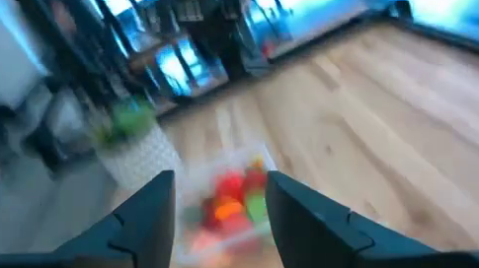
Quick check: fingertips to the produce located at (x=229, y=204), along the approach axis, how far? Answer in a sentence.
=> The gripper's remaining advance to be level with the produce located at (x=229, y=204) is 26.5 centimeters.
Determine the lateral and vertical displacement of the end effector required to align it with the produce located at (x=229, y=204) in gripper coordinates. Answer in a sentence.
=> To center the produce located at (x=229, y=204) on the tool axis, the gripper moves 3.0 centimeters right and 18.6 centimeters down.
